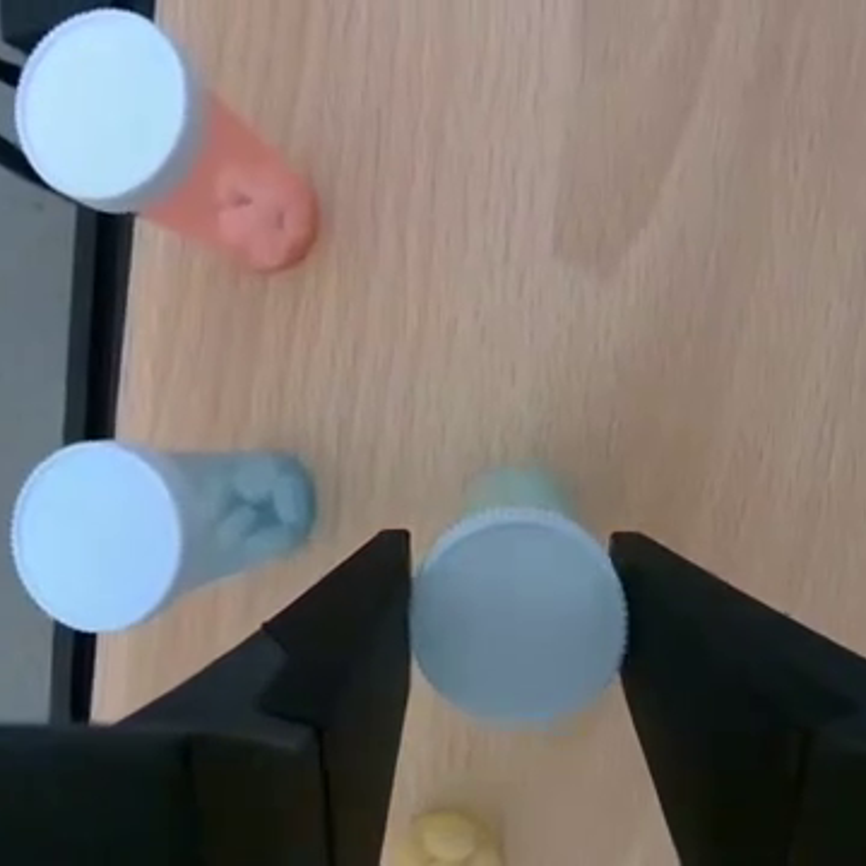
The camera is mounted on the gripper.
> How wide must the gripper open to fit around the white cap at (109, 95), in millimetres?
26
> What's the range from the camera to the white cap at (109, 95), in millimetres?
107
